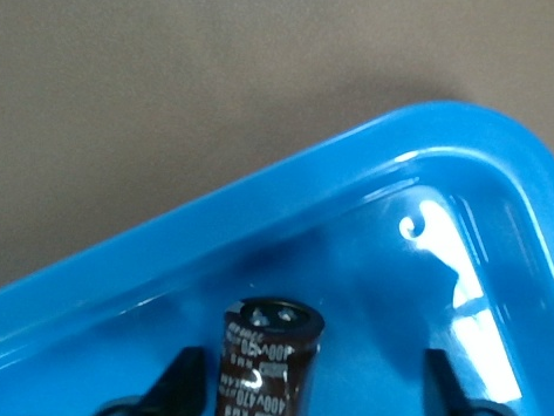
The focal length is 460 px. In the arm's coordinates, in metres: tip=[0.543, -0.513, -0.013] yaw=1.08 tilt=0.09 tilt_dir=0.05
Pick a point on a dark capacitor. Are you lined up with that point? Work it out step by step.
Dark capacitor: pixel (264, 386)
Going straight down, the gripper lands at: (313, 380)
Offset right in the image ≈ -0.012 m
Offset up in the image ≈ 0.020 m
Image right, in the arm's axes = (cos(yaw), sin(yaw)) = (cos(1.08), sin(1.08)) = (0.471, 0.882)
Image up, in the arm's axes = (-sin(yaw), cos(yaw)) = (-0.882, 0.471)
Move = offset right * image right + offset up * image up = -0.012 * (0.471, 0.882) + 0.020 * (-0.882, 0.471) = (-0.023, -0.001) m
Goal = tip + move = (0.543, -0.513) + (-0.023, -0.001) = (0.520, -0.514) m
Length of the move = sqrt((-0.023)^2 + (-0.001)^2) = 0.023 m
Lined up (within 0.02 m)? 0.023 >= 0.02, so no
